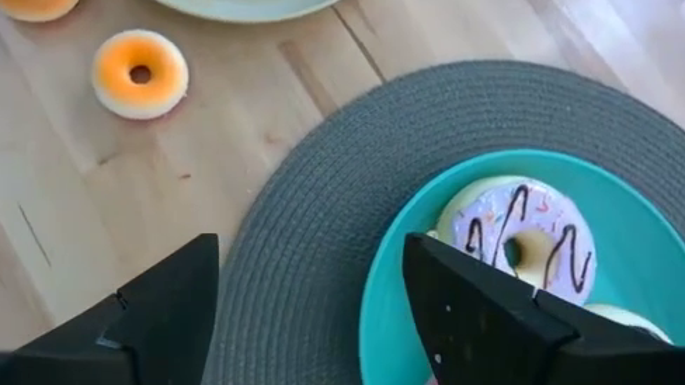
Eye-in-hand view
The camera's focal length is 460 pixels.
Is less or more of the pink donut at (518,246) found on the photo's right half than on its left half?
More.
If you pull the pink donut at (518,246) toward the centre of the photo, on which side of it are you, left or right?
Left.
